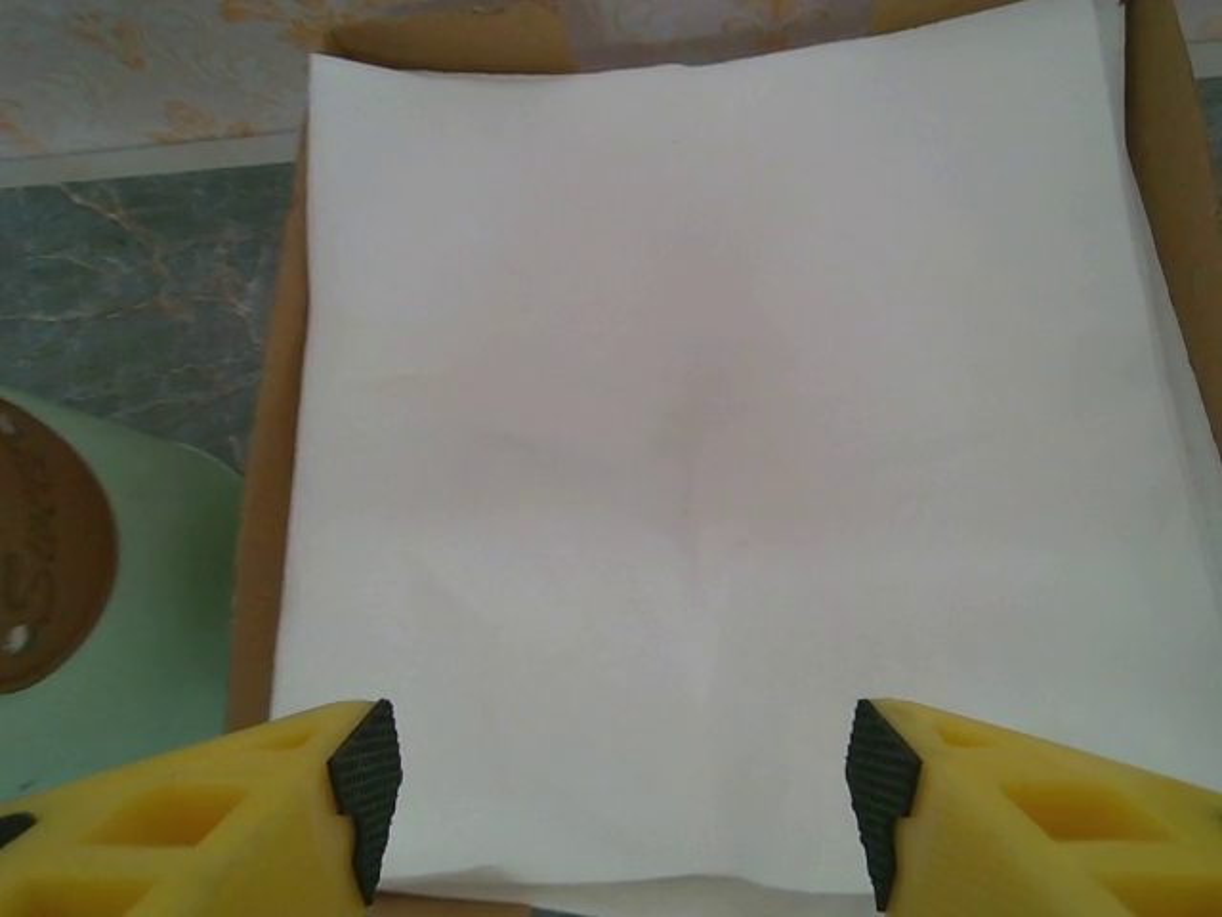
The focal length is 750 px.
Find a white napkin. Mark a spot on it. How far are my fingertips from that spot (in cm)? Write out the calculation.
Where the fingertips would meet: pixel (621, 733), depth ≈ 9.3 cm
White napkin: pixel (736, 400), depth ≈ 17.3 cm
Forward = object depth - fingertip depth = 17.3 - 9.3 = 8.0 cm
Right of the fingertips ≈ 2.7 cm
Down from the fingertips ≈ -4.7 cm
Distance = √(forward² + right² + down²) = √(8.0² + 2.7² + (-4.7)²) = 9.7 cm
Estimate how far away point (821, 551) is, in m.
0.162
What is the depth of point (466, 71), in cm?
20.7
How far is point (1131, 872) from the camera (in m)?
0.057
